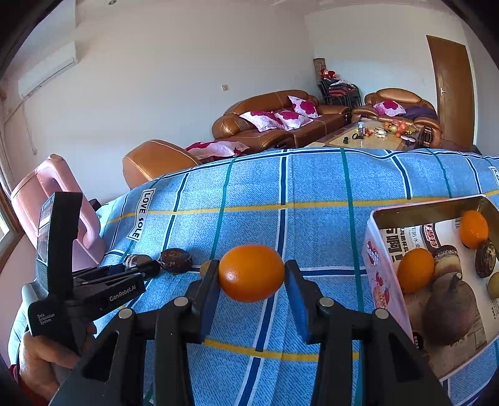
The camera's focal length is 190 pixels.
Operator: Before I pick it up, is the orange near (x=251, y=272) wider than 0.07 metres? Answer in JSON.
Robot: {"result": false}
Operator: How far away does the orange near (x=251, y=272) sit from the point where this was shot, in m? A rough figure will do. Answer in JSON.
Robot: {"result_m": 0.10}
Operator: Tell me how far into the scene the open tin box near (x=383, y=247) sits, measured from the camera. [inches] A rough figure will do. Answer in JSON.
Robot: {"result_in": 4}
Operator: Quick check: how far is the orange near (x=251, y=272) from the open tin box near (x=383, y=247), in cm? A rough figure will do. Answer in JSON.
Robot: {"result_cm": 9}
